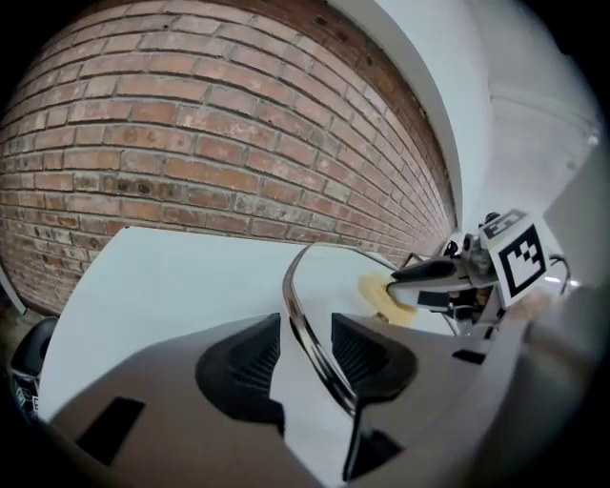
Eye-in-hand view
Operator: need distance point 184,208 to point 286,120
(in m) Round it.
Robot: 0.33 metres
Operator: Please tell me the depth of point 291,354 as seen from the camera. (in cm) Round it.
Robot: 13 centimetres
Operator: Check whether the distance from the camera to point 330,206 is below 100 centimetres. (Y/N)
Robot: Y
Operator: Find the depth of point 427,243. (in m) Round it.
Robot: 1.32 metres
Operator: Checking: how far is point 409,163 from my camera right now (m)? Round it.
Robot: 0.54 metres
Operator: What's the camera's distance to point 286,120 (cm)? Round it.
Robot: 29 centimetres
